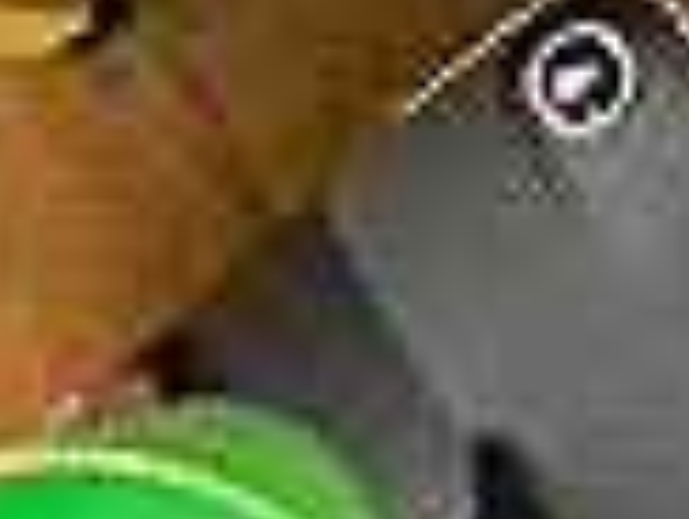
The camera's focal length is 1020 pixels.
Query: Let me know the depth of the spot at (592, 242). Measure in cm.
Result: Roughly 52.8 cm from the viewpoint.
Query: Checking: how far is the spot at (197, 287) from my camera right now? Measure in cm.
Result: About 101.3 cm.
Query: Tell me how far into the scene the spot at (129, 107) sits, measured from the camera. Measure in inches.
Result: Its depth is about 40.1 in.
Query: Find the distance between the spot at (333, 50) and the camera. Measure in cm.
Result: It's 90.0 cm away.
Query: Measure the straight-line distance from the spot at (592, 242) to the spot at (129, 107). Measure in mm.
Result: About 615 mm, straight-line.
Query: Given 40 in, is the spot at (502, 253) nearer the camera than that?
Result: yep
